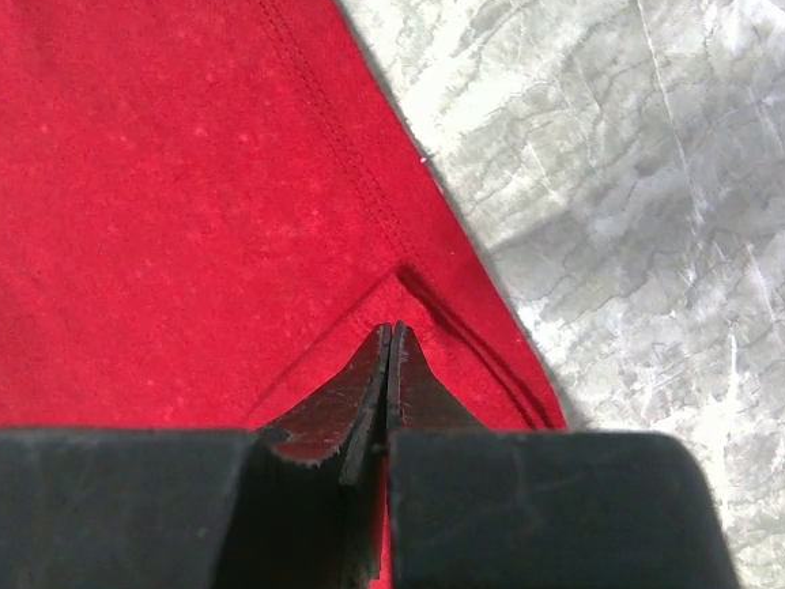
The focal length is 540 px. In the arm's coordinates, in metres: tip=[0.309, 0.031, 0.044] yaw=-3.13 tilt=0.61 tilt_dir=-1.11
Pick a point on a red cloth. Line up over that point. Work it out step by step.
Red cloth: pixel (203, 200)
Spot straight below the gripper: (426, 297)
Offset right in the picture ~ -0.083 m
Offset up in the picture ~ 0.029 m
Picture right, in the arm's axes = (cos(yaw), sin(yaw)) = (cos(-3.13), sin(-3.13)) = (-1.000, -0.012)
Picture up, in the arm's axes = (-sin(yaw), cos(yaw)) = (0.012, -1.000)
Move = offset right * picture right + offset up * picture up = -0.083 * (-1.000, -0.012) + 0.029 * (0.012, -1.000) = (0.083, -0.028) m
Goal = tip + move = (0.309, 0.031) + (0.083, -0.028) = (0.392, 0.003) m
Distance to move = sqrt(0.083**2 + (-0.028)**2) = 0.088 m
Lined up to begin with (within 0.02 m)? 0.088 >= 0.02, so no
